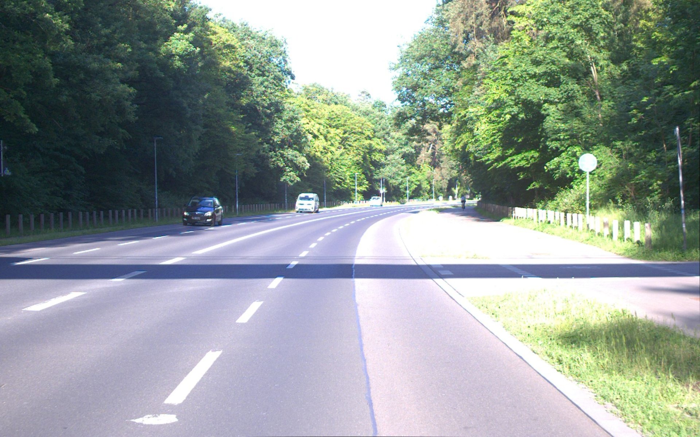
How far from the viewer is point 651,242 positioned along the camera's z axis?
33904mm

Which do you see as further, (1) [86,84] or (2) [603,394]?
(1) [86,84]

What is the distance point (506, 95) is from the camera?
2484 inches

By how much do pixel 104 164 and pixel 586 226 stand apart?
1552 inches

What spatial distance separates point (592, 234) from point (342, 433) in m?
35.9

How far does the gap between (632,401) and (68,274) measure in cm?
1617

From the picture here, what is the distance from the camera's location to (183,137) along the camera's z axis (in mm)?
77750

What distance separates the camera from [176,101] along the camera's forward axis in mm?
71800

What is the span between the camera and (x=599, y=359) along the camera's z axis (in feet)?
38.7

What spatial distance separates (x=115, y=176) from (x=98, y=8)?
992 inches

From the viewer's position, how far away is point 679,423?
8509 mm

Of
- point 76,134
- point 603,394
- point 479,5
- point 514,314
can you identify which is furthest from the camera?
point 479,5

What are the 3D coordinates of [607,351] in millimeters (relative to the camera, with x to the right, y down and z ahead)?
(2589, 1368, 12471)

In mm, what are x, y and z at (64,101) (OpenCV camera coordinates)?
(-12484, -4952, 55107)

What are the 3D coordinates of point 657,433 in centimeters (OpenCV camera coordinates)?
(206, 145, 830)

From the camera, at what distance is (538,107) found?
58578 millimetres

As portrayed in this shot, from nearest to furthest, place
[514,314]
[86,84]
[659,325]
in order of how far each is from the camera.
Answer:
1. [659,325]
2. [514,314]
3. [86,84]

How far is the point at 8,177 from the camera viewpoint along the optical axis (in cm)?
5744

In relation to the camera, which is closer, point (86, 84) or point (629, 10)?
point (86, 84)

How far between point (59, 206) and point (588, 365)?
55.0 metres

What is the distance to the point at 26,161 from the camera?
60.2 m

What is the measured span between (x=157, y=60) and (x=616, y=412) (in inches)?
2226

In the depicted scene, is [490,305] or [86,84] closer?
[490,305]
